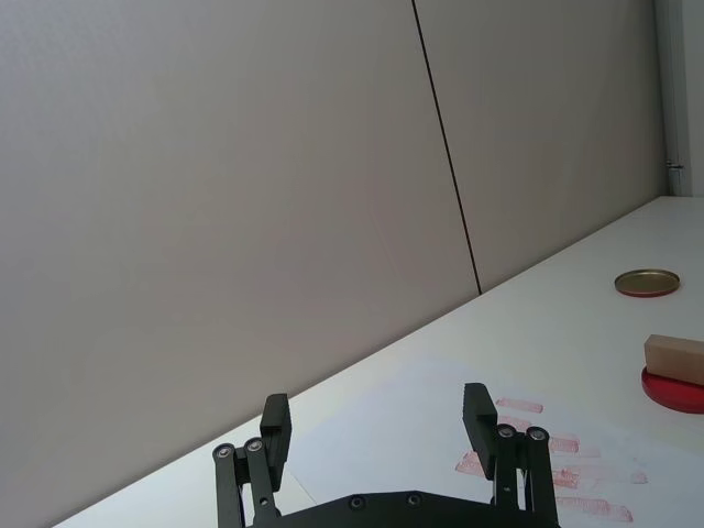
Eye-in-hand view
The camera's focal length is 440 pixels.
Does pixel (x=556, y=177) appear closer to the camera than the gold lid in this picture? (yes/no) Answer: no
